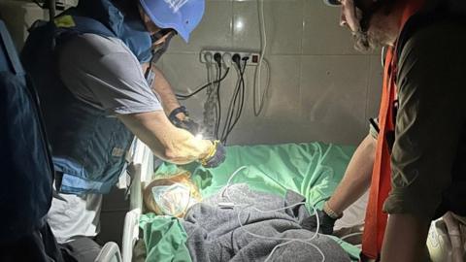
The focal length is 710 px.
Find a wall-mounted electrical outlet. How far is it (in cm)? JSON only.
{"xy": [230, 54], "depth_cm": 381.1}
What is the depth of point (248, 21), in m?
3.79
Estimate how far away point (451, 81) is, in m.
2.22
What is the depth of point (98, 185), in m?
2.77
